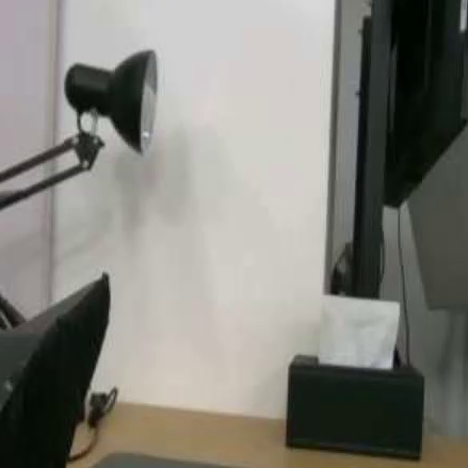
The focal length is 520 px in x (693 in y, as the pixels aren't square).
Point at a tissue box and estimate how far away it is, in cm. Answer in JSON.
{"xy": [355, 410], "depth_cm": 76.5}
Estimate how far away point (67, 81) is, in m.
0.82
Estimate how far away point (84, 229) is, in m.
1.01
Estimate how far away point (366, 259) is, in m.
1.04
